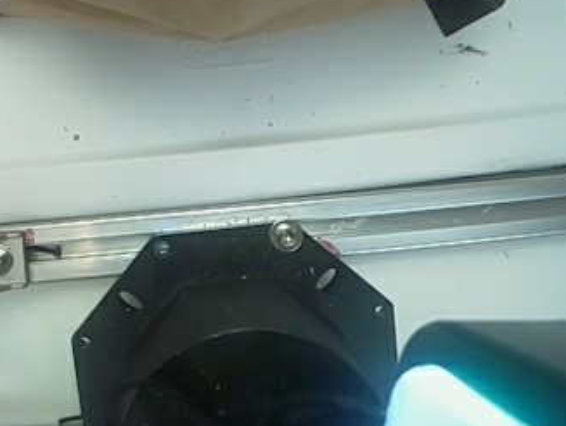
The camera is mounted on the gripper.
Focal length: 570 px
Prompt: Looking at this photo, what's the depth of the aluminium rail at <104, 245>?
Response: 270 millimetres

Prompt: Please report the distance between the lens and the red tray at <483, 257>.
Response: This image doesn't seem to have a red tray in it.

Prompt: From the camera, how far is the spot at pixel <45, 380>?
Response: 271 millimetres

